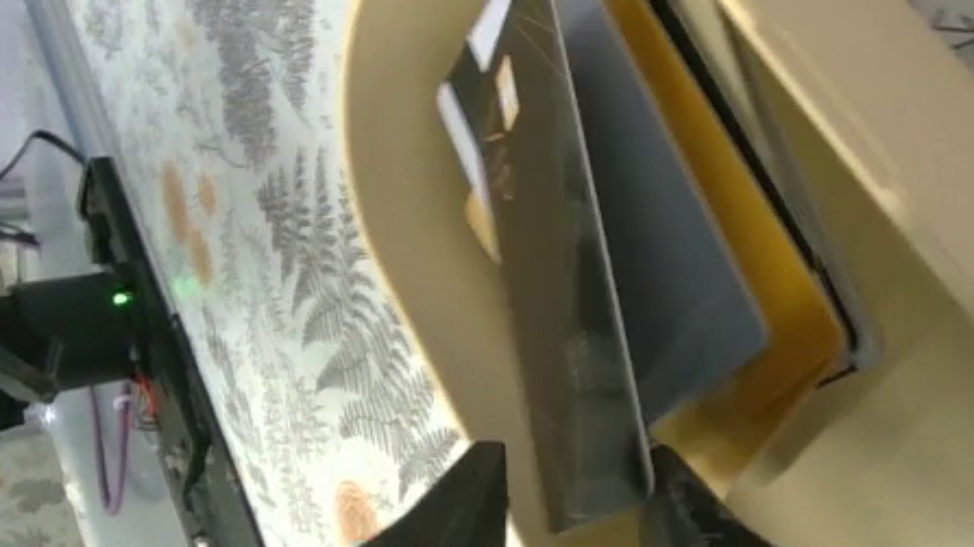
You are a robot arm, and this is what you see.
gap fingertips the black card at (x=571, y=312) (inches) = 1
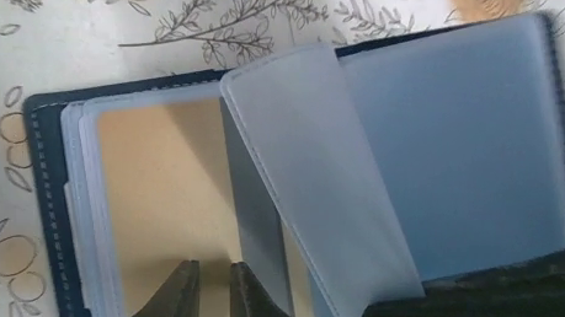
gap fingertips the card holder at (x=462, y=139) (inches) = 3
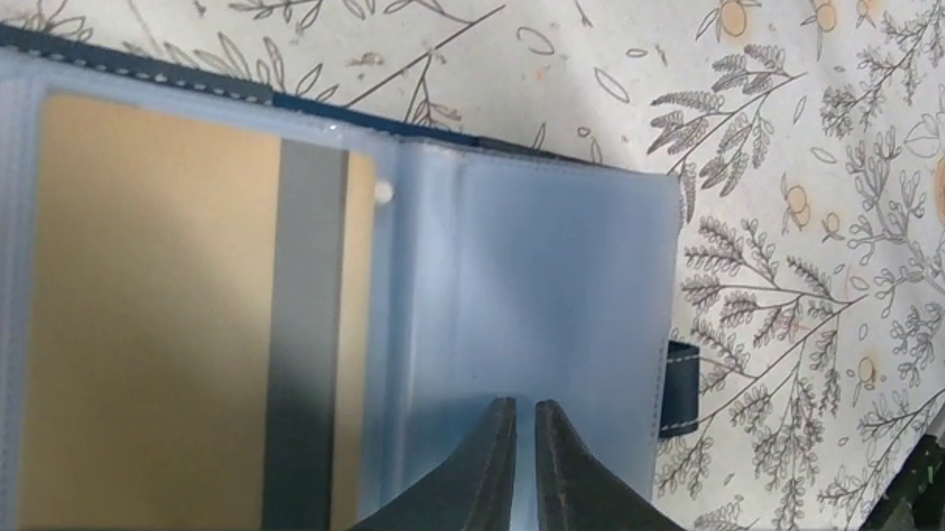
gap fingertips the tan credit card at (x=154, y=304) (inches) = 3
